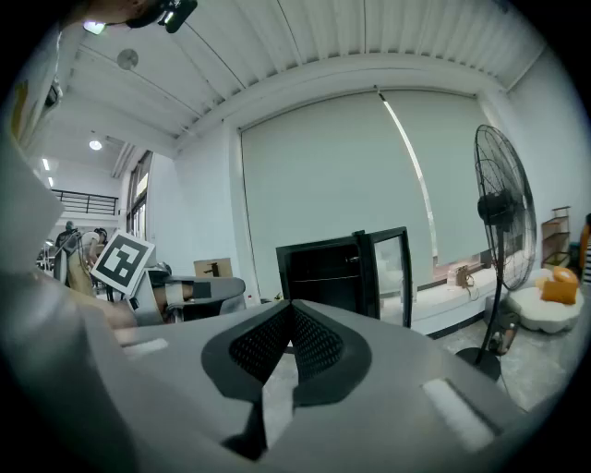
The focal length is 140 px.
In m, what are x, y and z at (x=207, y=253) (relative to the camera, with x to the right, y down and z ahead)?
(-0.958, 0.202, 1.350)

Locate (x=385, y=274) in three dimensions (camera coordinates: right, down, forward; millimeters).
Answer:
(394, 176, 542)

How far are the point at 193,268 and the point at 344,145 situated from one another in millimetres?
2105

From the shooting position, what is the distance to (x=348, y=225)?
1.156 meters

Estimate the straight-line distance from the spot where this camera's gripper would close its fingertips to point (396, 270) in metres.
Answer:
0.712

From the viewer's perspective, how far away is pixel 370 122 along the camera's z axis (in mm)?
1050

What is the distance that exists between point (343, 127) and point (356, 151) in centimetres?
30.6

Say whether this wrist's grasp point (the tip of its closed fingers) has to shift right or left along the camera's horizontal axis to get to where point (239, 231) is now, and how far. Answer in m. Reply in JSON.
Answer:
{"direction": "left", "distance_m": 0.549}

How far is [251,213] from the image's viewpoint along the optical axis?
55.87 inches

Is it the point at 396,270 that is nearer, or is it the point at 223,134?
the point at 396,270

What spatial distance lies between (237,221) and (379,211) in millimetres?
1312

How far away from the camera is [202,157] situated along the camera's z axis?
4.697ft

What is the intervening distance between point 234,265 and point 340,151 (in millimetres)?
1473

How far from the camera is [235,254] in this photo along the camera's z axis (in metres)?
1.245

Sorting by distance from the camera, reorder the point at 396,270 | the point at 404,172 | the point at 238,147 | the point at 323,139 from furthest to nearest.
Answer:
the point at 238,147, the point at 323,139, the point at 404,172, the point at 396,270

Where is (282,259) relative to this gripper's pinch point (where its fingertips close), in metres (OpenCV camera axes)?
(-0.055, 0.053, 0.494)

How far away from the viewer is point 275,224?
4.413ft

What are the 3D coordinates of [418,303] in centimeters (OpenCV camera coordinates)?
(102.1, 57.2, 87.0)

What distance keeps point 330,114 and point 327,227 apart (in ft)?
3.944

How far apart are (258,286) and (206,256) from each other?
2.152ft

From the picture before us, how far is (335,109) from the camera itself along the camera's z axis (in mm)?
1147

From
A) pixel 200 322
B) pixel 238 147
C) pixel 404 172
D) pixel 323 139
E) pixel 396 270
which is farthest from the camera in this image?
pixel 238 147

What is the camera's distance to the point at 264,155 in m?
1.384

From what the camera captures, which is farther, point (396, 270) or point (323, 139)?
point (323, 139)

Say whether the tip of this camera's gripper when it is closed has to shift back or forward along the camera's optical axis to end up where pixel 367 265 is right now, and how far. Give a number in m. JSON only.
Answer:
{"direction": "forward", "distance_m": 0.342}

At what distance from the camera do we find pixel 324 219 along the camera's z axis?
1214 millimetres

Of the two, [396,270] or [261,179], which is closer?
[396,270]
